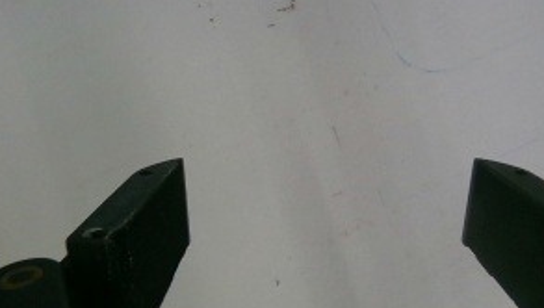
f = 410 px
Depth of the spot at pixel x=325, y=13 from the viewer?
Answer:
Around 0.285 metres.
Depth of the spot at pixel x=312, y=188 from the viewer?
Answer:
Around 0.274 metres.
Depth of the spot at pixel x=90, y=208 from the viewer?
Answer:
Around 0.268 metres.
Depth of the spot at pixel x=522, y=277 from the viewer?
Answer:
Around 0.079 metres.
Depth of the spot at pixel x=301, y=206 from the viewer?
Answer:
Around 0.272 metres.
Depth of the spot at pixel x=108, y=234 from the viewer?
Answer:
Around 0.068 metres.
